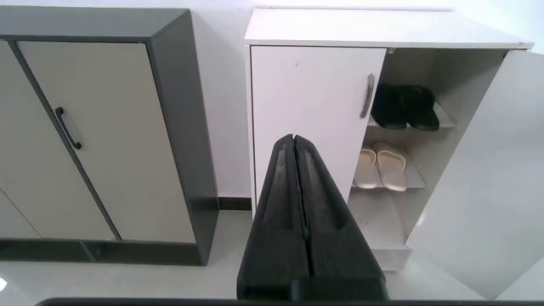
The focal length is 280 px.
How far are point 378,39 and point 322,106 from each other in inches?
6.51

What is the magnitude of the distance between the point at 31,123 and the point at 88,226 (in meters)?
0.391

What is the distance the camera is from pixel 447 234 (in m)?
0.824

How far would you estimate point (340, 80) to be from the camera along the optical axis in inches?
22.67

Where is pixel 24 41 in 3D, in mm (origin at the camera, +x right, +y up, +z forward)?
(-470, 218, 553)

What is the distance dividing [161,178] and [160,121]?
0.182 meters

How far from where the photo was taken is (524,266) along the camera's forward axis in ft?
2.254

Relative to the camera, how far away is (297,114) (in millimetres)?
627

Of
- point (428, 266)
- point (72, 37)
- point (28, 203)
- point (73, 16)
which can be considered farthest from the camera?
point (428, 266)

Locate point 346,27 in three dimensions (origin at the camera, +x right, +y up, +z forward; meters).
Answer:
(0.165, 0.273, 0.611)

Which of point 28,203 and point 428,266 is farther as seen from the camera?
point 428,266

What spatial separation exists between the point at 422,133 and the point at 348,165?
33.0 cm

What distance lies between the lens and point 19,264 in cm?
106.1

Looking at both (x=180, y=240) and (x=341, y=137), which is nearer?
(x=341, y=137)

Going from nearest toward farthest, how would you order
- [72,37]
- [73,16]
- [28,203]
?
[72,37] < [73,16] < [28,203]

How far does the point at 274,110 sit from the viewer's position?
621 mm

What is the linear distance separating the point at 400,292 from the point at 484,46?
0.826 meters

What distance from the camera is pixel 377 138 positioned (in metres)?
0.989

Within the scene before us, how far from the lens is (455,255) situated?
0.838m

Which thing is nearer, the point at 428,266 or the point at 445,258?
the point at 445,258

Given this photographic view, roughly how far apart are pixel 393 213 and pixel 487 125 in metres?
0.520

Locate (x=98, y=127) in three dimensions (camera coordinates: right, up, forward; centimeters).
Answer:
(-40.2, 6.4, 67.2)

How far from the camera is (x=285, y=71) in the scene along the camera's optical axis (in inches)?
22.26
